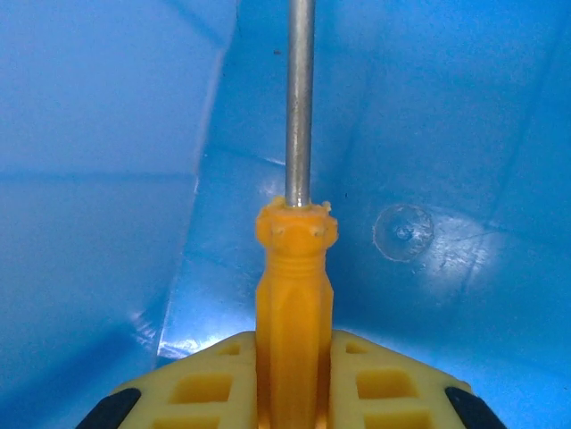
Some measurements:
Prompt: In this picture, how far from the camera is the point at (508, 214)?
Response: Around 94 mm.

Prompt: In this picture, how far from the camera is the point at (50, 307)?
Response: Around 63 mm.

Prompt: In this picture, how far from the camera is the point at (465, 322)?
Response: Around 100 mm.

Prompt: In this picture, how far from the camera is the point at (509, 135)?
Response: Around 91 mm.

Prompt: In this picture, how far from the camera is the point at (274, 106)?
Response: Around 102 mm.

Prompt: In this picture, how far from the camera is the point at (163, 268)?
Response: Around 104 mm.

